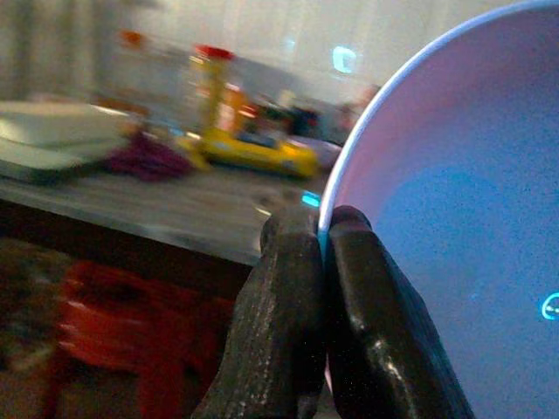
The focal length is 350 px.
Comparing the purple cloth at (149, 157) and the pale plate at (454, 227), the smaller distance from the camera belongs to the pale plate.
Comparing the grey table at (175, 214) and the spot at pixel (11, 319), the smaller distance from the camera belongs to the grey table at (175, 214).
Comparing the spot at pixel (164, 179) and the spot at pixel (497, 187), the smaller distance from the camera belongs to the spot at pixel (497, 187).
